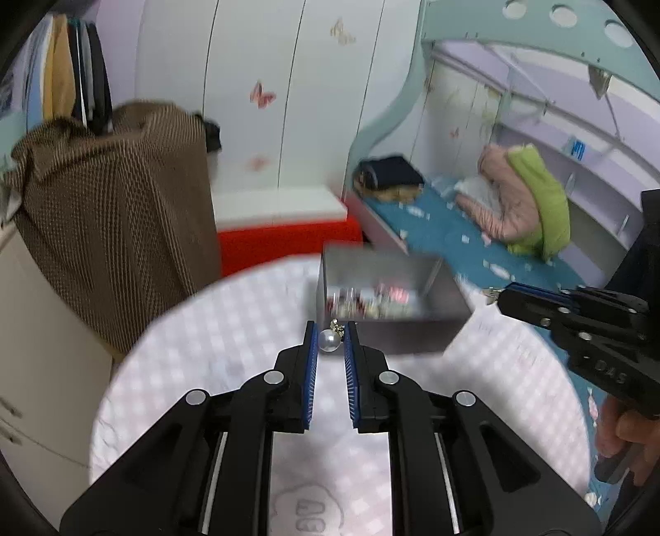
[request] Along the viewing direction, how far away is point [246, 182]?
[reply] 47.3 in
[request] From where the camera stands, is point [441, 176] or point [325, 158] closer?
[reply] Point [325, 158]
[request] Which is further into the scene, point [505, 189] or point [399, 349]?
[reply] Point [505, 189]
